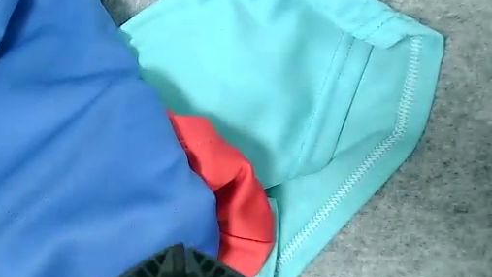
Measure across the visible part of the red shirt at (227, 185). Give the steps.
Real size ~ 8.0 cm
Endpoints: (204, 118), (258, 272)
Size in pixels = sqrt((258 - 204)**2 + (272 - 118)**2) = 163 px
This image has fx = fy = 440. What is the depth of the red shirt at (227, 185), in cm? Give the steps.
Distance = focal length * real size / size in pixels = 440 * 8.0 / 163 = 21.6 cm
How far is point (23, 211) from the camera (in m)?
0.192
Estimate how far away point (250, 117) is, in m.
0.221
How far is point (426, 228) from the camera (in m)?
0.237
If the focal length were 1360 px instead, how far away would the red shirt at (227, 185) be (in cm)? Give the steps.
Distance = focal length * real size / size in pixels = 1360 * 8.0 / 163 = 66.7 cm
